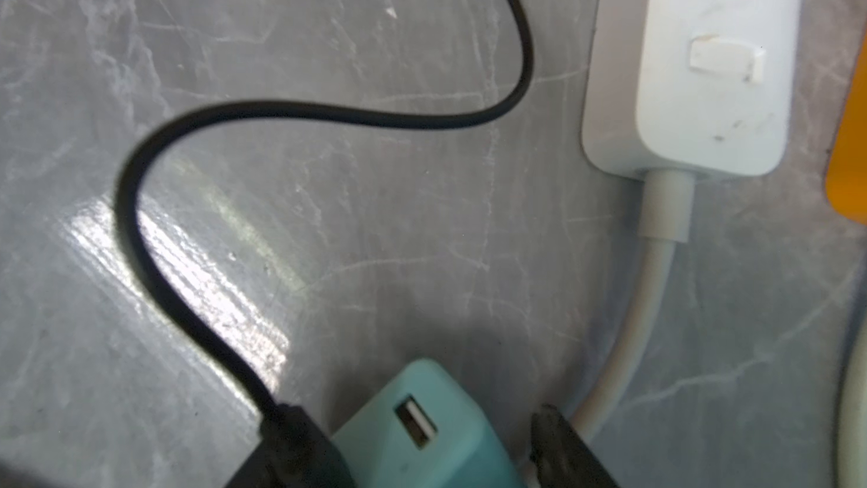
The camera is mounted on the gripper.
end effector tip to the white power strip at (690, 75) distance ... 0.101 m
